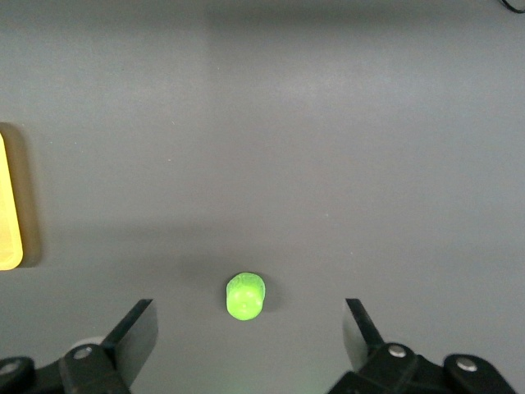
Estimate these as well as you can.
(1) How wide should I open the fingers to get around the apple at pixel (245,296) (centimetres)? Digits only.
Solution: 6.9
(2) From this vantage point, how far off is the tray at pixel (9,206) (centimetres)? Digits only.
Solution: 54.1
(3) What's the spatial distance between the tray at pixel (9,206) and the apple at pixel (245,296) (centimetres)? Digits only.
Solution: 43.5
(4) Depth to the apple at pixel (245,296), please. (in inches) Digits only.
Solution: 21.1
